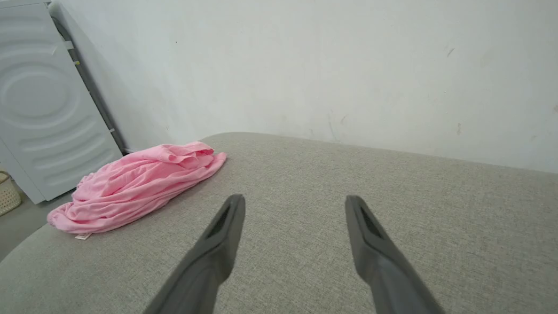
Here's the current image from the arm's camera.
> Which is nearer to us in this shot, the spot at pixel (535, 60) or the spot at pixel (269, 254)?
spot at pixel (269, 254)
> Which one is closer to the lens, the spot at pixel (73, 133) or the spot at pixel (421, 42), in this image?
spot at pixel (421, 42)
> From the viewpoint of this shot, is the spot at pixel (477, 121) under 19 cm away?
No
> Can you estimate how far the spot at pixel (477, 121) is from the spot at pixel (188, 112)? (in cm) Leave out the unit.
90.2
